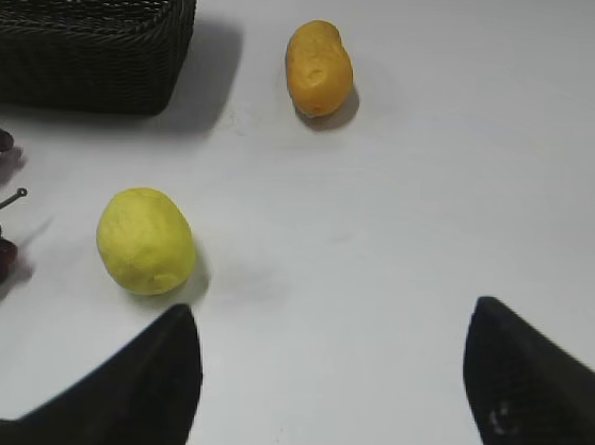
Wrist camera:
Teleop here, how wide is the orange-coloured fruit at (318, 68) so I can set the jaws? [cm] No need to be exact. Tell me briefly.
The width across the orange-coloured fruit at (318, 68) works out to 6 cm.
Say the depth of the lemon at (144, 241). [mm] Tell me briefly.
The lemon at (144, 241) has a depth from the camera of 327 mm.
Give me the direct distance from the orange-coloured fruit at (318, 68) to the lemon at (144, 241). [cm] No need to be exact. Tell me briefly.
Going straight from the orange-coloured fruit at (318, 68) to the lemon at (144, 241) covers 22 cm.
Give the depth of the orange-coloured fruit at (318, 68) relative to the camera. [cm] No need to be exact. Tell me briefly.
The orange-coloured fruit at (318, 68) sits 45 cm from the camera.
